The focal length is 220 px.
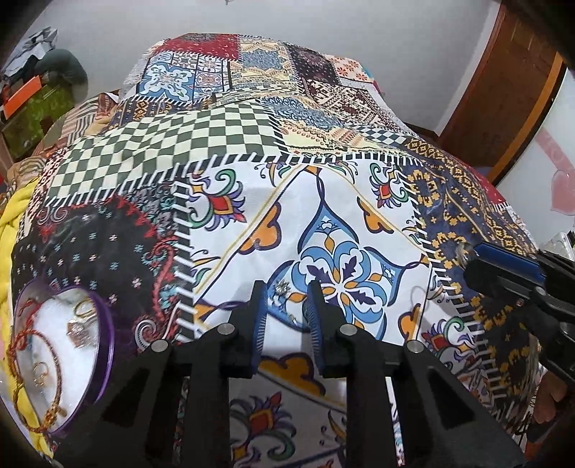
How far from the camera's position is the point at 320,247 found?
15.0 centimetres

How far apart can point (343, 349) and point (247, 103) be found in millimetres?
249

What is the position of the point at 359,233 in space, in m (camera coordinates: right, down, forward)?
(0.054, 0.001, 0.162)

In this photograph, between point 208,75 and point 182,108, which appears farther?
point 208,75

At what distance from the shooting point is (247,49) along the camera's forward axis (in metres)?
0.47

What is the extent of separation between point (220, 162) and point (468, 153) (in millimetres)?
2120

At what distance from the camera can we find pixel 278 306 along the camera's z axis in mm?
126

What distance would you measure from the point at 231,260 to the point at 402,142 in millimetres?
300

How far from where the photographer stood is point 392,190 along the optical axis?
0.19 meters

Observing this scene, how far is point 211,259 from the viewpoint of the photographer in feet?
0.43

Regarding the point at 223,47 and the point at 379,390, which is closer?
the point at 379,390

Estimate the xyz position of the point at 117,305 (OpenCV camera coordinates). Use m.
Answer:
(-0.106, 0.045, 0.101)

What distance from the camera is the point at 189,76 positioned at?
0.37 meters

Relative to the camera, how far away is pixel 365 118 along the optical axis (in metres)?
0.45

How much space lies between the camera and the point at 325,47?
1.03 m

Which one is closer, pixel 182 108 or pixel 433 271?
pixel 433 271

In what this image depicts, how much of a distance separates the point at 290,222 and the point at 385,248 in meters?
0.08

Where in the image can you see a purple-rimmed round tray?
(106,346)
